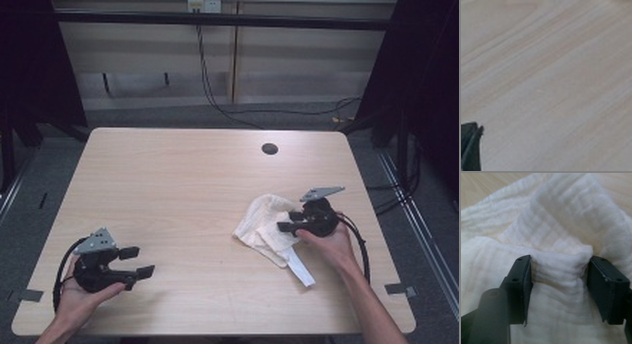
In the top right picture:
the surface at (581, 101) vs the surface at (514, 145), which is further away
surface at (581, 101)
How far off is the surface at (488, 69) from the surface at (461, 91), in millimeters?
23
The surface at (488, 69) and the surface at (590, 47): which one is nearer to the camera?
surface at (488, 69)
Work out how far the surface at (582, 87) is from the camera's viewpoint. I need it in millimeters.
212
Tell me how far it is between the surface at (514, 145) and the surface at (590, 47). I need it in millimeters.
99
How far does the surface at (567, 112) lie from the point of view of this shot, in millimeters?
196
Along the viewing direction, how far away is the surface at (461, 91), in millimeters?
190
